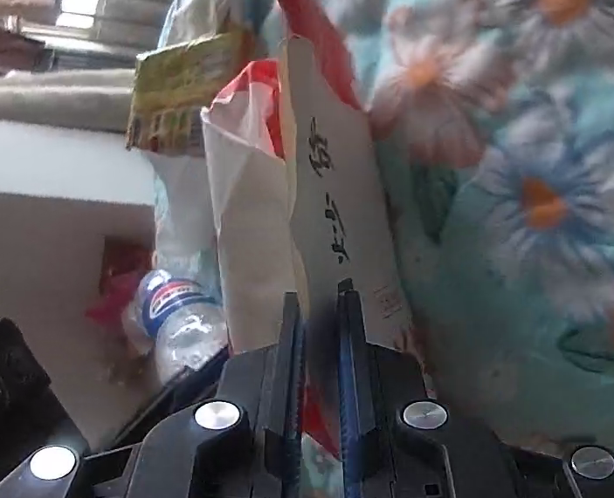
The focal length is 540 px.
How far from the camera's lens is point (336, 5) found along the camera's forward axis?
0.192 metres

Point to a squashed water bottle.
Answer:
(181,319)

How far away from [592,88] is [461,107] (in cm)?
4.0

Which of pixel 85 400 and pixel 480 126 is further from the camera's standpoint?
pixel 85 400

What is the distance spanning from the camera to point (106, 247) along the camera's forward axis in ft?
4.993

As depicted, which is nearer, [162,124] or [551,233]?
[551,233]

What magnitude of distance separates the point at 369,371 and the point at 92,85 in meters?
1.785

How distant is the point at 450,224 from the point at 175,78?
264 mm

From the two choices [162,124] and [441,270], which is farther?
[162,124]

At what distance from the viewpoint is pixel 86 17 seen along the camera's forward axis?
7.668 feet

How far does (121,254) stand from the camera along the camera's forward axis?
1.547m

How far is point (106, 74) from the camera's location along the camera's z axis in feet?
5.635

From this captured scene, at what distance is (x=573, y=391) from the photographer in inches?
4.50

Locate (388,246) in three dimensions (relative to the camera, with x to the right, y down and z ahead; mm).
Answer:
(25, -1, 162)

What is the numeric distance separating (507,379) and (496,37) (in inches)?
3.57

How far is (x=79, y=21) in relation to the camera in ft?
7.669

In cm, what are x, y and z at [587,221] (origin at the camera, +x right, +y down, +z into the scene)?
(6.3, -0.5, 11.0)

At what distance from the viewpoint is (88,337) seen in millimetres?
1684
